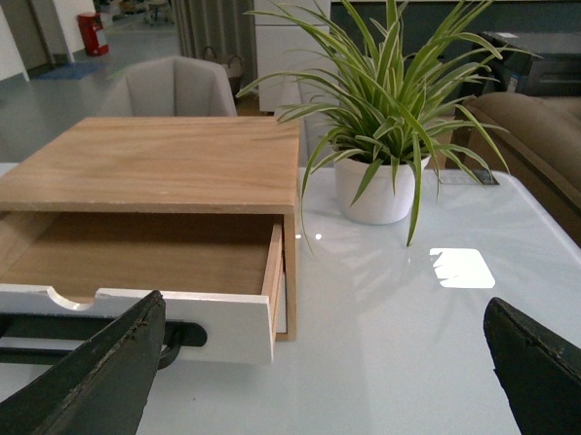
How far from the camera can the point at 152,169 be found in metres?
0.458

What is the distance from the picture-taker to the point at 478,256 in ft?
2.127

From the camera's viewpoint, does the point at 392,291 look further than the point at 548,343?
Yes

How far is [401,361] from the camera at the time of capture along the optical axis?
47.8 centimetres

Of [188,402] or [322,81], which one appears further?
[322,81]

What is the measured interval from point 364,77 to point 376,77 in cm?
1.9

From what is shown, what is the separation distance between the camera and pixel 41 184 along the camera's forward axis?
429mm

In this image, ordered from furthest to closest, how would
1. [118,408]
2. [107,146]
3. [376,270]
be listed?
[376,270] → [107,146] → [118,408]

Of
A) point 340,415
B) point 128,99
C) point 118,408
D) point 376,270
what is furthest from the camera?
point 128,99

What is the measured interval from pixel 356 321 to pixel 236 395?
0.188 m

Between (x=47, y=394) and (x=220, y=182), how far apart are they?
0.370 metres

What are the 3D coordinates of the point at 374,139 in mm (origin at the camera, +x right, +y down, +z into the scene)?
(134, -124, 618)

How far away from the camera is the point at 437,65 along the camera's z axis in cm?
59.5

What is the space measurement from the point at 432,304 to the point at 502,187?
439 millimetres

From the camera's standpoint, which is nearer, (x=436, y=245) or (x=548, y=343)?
(x=548, y=343)

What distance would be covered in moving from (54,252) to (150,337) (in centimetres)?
44.7

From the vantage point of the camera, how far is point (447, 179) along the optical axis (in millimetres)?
885

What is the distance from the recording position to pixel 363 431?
406mm

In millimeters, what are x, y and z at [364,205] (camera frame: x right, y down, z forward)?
(131, -21, 693)

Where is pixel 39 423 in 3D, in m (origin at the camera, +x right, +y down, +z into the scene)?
(-0.038, 0.031, 0.058)

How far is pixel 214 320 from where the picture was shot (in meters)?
0.312

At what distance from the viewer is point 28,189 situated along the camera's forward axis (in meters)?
0.420

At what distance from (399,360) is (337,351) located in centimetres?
7.7
